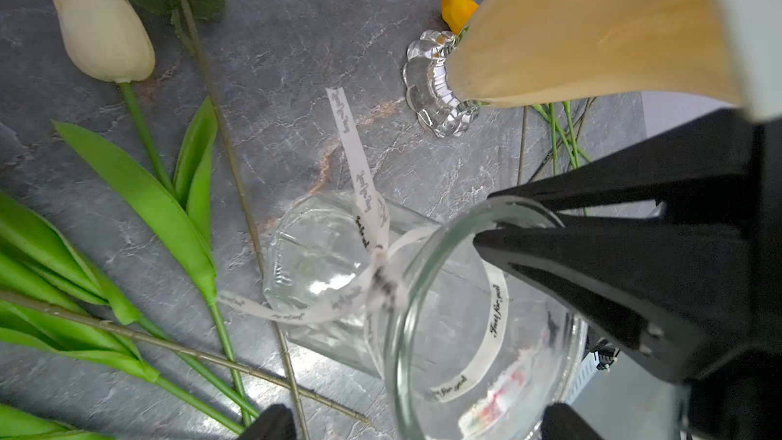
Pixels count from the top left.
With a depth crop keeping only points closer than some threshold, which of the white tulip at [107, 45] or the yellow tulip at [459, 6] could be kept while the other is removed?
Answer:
The white tulip
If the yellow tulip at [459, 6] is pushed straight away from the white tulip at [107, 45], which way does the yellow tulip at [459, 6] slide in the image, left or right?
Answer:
Right
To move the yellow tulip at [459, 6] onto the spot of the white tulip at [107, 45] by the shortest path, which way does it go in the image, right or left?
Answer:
Left
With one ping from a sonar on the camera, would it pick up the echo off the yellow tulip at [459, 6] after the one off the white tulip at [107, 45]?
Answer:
Yes
